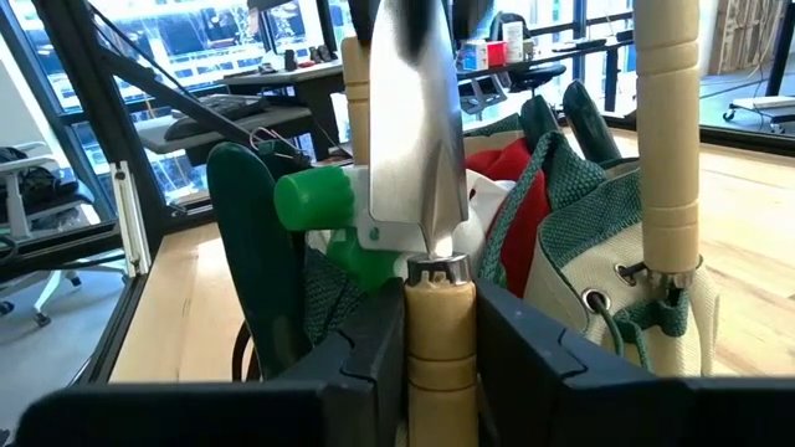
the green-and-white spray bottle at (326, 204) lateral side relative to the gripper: Left.
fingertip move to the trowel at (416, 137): Left by 1 centimeter, then up by 4 centimeters, then forward by 1 centimeter.
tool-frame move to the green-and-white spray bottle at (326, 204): Measured from the fingertips in the gripper's frame, the green-and-white spray bottle at (326, 204) lies 3 centimeters to the left, 2 centimeters up and 1 centimeter forward.
